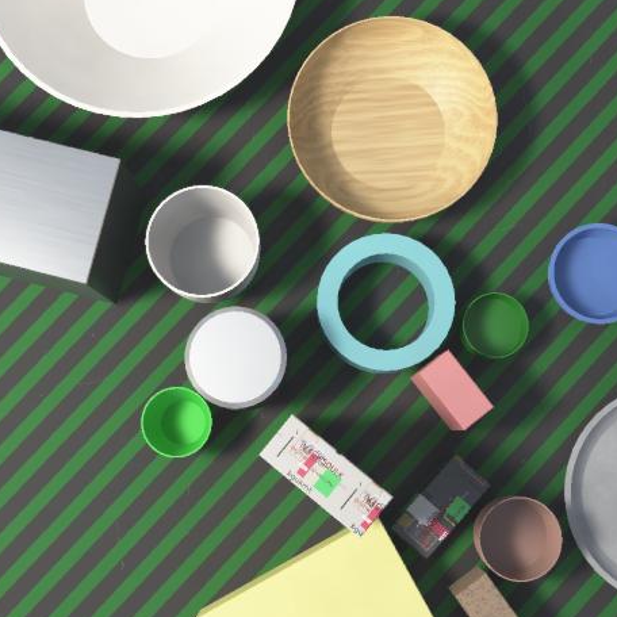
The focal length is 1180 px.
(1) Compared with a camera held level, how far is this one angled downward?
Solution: Approximately 84°
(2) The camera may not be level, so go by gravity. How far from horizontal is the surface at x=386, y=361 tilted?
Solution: Approximately 0°
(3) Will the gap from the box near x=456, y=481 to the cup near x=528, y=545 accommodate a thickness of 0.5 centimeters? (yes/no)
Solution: Yes
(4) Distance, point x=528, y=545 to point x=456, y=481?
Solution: Approximately 8.1 centimeters
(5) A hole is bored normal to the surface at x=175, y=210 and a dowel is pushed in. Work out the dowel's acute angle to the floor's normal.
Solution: Approximately 87°
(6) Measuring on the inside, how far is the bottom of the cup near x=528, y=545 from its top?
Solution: Approximately 4.4 centimeters
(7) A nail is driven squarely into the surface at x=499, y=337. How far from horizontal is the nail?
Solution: Approximately 90°
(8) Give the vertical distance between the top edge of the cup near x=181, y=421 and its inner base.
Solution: Approximately 4.8 centimeters
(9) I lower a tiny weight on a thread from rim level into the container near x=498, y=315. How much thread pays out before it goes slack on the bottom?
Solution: Approximately 2.6 centimeters
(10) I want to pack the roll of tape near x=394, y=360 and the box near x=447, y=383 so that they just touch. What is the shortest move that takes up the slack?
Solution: Approximately 0.5 centimeters
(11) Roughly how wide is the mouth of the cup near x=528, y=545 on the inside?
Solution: Approximately 6.2 centimeters
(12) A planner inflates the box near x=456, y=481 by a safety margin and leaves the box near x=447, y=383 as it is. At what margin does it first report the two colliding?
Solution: Approximately 1.8 centimeters
